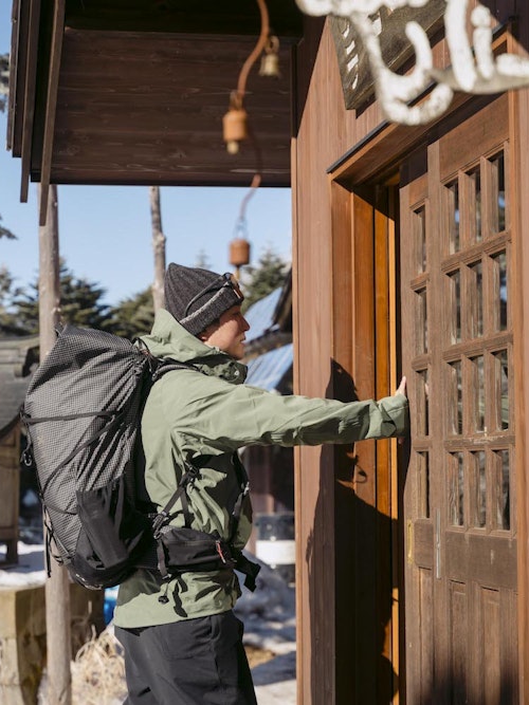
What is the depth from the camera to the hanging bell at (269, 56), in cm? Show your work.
Opposite edges: (271, 35), (269, 77)
Actual span parallel to the image plane ≈ 8.4 cm
Apparent span = √((271 − 269)² + (77 − 35)²) = 42 px
Focal length ≈ 1180 px
Distance from the camera = focal length × actual span / apparent span = 1180 × 8.4 / 42 = 236.0 cm
